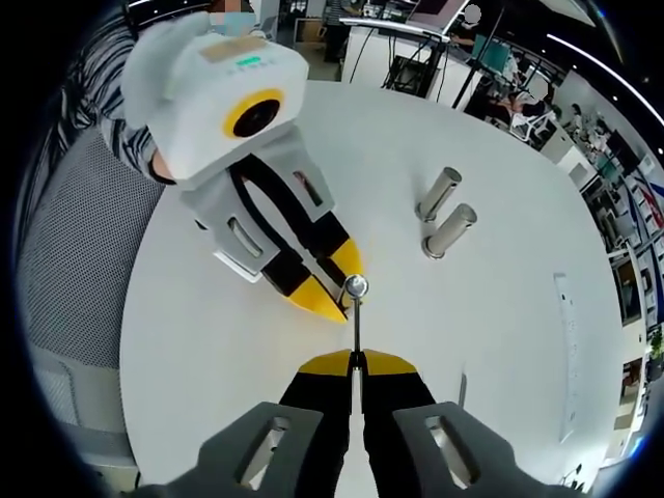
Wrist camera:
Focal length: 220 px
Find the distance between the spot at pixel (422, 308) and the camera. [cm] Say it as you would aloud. eighteen centimetres
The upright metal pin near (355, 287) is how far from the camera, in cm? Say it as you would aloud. twelve centimetres
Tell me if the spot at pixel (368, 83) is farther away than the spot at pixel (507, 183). yes
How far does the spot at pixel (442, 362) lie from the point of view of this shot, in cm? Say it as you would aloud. sixteen centimetres
